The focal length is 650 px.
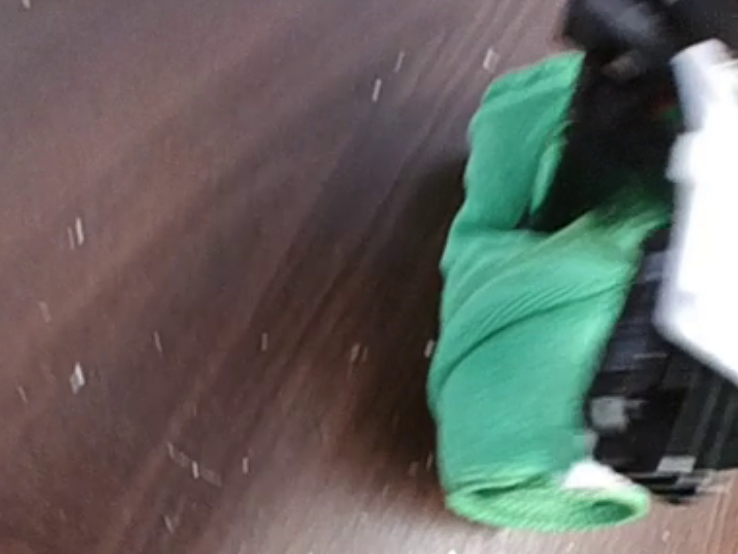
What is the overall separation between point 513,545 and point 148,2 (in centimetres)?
24.8

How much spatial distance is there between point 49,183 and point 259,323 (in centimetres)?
8.6

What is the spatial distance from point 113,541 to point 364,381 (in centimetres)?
9.4

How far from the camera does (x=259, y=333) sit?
206mm

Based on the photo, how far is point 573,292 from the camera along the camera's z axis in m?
0.158

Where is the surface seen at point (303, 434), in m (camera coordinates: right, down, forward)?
(-0.020, 0.048, 0.198)

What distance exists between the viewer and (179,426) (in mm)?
186

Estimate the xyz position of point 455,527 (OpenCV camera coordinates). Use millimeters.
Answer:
(28, 82, 202)

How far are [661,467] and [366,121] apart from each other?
0.609 feet

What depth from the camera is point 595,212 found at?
17.0cm

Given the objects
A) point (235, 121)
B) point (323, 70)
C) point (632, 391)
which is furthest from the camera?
point (323, 70)

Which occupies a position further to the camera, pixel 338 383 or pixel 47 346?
pixel 338 383

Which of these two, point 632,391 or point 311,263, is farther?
point 311,263

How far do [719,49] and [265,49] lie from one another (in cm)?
17.4

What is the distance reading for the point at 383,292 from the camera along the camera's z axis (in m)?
0.227

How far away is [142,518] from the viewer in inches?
6.78

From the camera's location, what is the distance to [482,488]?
0.159 meters

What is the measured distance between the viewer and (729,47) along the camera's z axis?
5.12 inches

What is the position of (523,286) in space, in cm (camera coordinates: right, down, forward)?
(4.0, 0.2, 16.7)

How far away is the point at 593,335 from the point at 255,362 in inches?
4.08

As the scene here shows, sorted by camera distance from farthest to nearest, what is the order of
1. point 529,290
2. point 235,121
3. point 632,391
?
point 235,121 > point 529,290 > point 632,391

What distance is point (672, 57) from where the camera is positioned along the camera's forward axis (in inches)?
5.31

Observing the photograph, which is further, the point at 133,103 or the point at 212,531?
the point at 133,103
